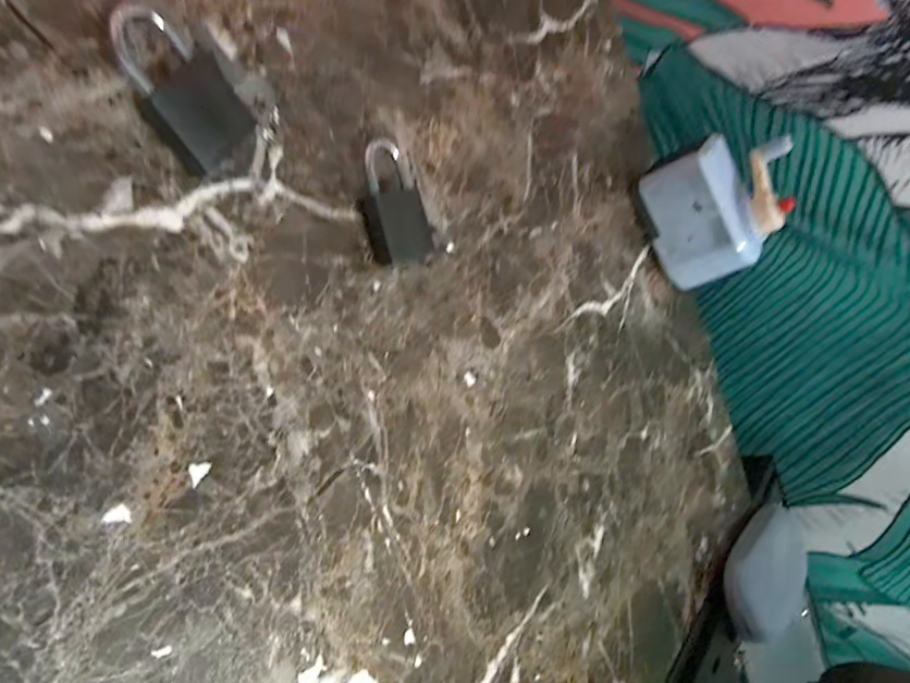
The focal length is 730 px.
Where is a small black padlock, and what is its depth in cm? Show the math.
Location: (396, 217)
Endpoints: (372, 142), (410, 262)
Size in pixels = √((410 - 372)² + (262 - 142)²) = 126 px
Physical size ≈ 5.2 cm
Distance from the camera = focal length · physical size / size in pixels = 730 · 5.2 / 126 = 30.1 cm
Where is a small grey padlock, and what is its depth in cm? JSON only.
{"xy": [194, 108], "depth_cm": 24.0}
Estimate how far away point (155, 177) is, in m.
0.237
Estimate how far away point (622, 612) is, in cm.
43.5
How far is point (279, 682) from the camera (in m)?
0.246
